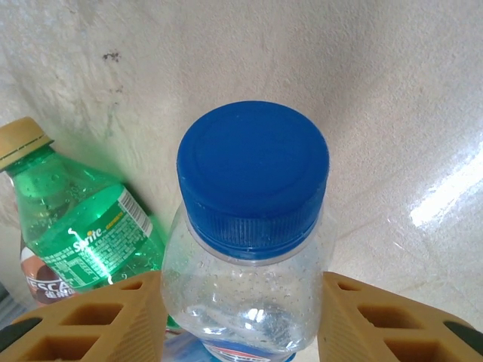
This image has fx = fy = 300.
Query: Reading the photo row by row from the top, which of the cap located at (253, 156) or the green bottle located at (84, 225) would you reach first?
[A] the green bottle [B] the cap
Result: B
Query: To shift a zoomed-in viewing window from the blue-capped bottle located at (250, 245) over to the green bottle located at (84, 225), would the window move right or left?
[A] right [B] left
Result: B
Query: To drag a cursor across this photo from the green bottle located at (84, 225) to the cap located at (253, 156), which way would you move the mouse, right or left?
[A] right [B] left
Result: A
